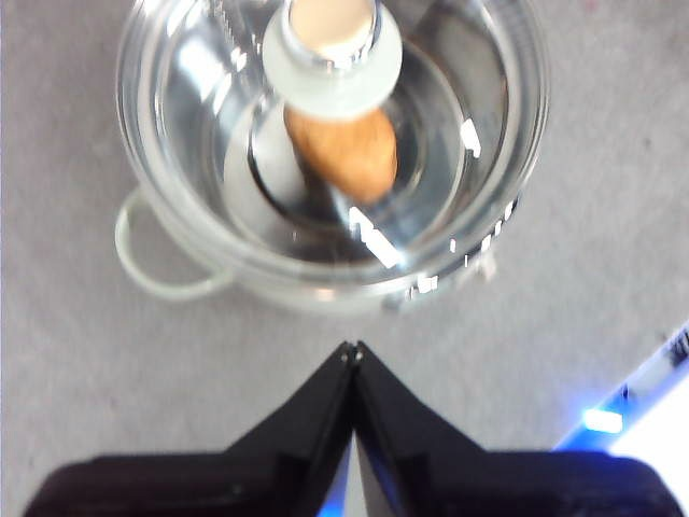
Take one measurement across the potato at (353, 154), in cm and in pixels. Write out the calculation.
Physical size ≈ 6.9 cm
Opposite edges: (301, 155), (397, 154)
Size in pixels = √((397 − 301)² + (155 − 154)²) = 96 px
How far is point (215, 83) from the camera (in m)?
0.334
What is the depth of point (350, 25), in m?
0.223
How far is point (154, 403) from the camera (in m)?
0.390
